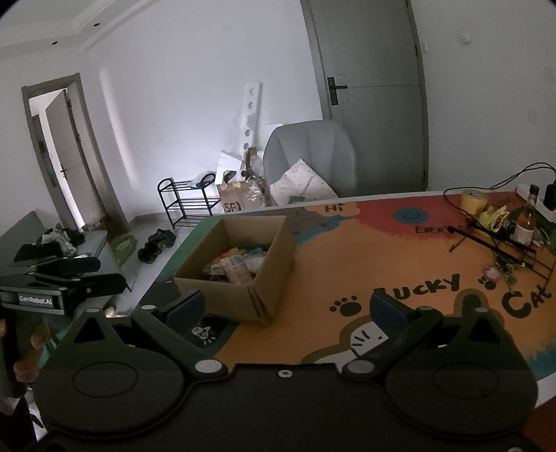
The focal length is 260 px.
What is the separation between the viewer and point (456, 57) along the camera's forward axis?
996 millimetres

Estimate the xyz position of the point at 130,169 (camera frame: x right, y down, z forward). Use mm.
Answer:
(-1727, -659, 2471)

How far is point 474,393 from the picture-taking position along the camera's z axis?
1.44 inches

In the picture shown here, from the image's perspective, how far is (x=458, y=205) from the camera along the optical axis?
24.35 inches

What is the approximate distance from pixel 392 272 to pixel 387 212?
0.24 metres

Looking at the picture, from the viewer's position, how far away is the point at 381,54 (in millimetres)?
1601

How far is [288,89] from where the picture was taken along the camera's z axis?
6.180 ft

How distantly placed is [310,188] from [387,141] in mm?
1125

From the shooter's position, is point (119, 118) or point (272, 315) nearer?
point (272, 315)

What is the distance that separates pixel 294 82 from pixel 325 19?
604 mm

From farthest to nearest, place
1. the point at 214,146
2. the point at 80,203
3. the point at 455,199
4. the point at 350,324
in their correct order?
the point at 80,203
the point at 214,146
the point at 455,199
the point at 350,324

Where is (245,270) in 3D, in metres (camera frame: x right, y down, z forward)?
(-0.070, 0.071, 0.442)

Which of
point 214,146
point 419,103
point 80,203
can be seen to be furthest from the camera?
point 80,203

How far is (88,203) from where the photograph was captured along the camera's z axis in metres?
2.52

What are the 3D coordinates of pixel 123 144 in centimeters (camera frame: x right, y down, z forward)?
(-176.0, -92.1, 231.6)

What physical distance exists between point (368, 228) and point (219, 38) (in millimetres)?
2077

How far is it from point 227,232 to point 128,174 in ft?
8.54

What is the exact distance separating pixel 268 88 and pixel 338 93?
1.858ft

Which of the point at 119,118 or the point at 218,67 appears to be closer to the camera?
the point at 218,67

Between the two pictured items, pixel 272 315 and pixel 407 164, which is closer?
pixel 272 315

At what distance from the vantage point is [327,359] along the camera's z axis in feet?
1.13

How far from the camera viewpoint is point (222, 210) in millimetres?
2411

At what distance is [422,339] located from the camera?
6.6cm
